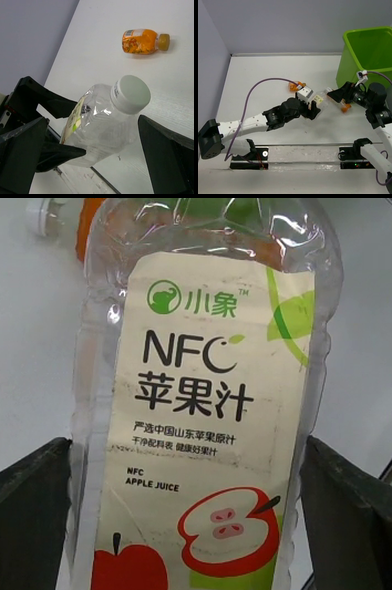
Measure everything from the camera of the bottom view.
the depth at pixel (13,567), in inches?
3.8
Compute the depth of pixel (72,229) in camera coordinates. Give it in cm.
35.5
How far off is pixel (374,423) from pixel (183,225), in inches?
13.7
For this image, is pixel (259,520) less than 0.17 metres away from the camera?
Yes.
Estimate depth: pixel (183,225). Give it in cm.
12.6
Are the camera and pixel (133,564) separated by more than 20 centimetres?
No.
